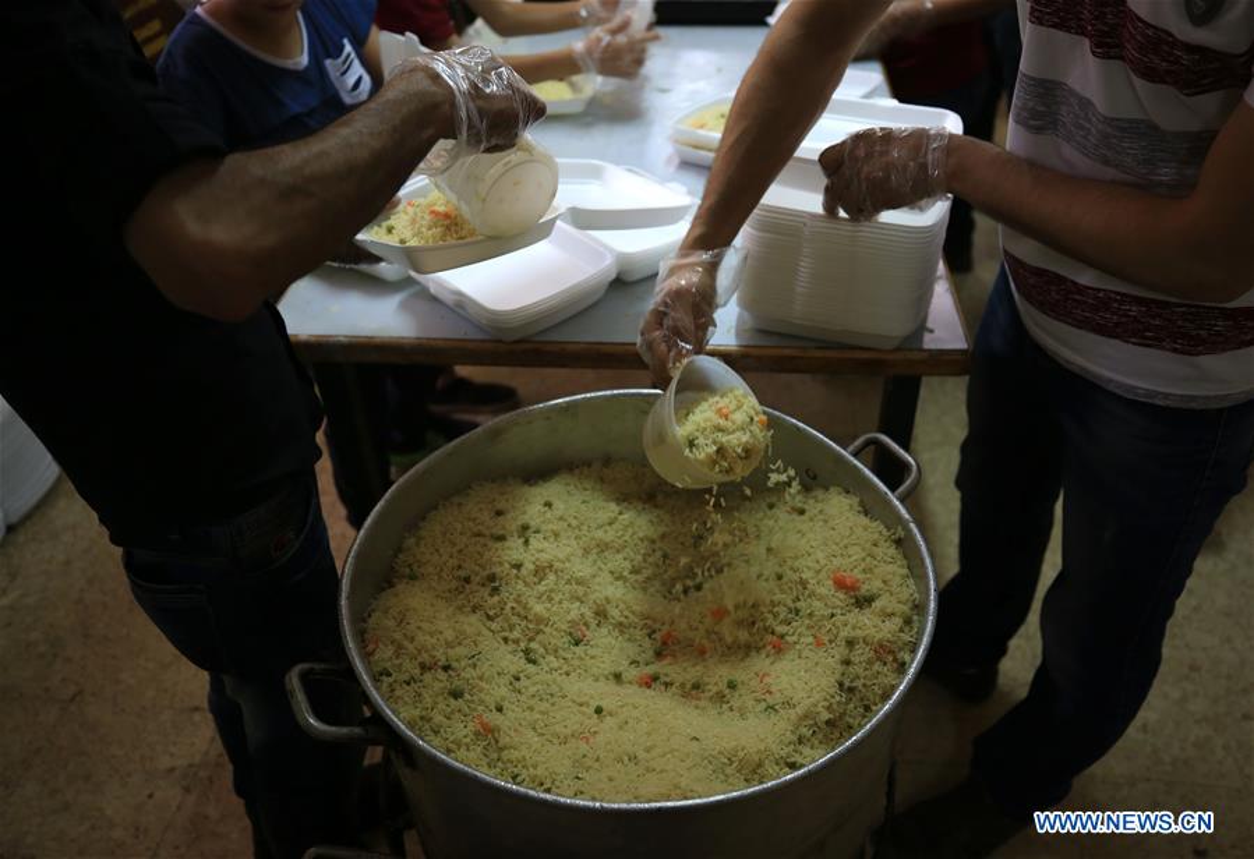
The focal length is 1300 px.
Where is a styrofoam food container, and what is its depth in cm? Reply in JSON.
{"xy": [827, 122], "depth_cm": 161.3}
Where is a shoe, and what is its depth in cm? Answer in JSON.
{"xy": [470, 396], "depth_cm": 226.7}
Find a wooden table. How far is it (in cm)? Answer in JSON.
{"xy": [614, 322], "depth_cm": 149.6}
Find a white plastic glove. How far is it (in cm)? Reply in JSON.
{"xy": [885, 170], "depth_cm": 127.4}
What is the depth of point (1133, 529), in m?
1.244
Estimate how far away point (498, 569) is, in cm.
124.9
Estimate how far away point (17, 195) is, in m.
0.963
